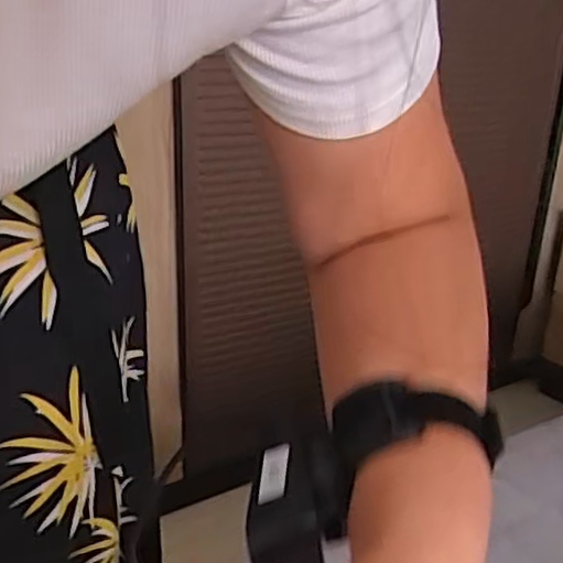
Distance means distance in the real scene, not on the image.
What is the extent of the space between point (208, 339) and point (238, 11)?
2.945 feet

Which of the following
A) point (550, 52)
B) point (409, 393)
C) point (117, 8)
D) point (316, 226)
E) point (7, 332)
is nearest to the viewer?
point (117, 8)

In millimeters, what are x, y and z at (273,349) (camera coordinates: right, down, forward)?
(-11, 102, 1084)

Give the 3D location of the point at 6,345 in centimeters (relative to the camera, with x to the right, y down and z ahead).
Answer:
(-18.1, 4.3, 50.0)

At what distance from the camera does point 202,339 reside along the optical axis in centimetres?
113.6

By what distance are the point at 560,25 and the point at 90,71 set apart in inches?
55.05

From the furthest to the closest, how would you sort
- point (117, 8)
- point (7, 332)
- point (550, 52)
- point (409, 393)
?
1. point (550, 52)
2. point (7, 332)
3. point (409, 393)
4. point (117, 8)

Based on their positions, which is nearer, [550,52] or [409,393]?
[409,393]

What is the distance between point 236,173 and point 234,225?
84mm

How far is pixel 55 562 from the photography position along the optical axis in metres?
0.524

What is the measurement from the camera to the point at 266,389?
107.7 cm

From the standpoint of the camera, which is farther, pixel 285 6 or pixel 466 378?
pixel 466 378

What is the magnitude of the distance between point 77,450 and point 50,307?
10.3cm

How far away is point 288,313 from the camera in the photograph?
107.1 cm

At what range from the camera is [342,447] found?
0.293 metres

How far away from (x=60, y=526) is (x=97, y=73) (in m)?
0.371

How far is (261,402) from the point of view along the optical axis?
42.45 inches

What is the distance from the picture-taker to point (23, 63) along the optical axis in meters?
0.251

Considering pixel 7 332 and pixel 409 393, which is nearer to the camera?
pixel 409 393

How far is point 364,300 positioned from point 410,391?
5.7cm

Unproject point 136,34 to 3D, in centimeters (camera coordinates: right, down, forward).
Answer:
(-4.7, -8.0, 25.3)

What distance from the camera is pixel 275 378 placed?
3.501 ft

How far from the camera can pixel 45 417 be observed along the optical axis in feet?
1.671
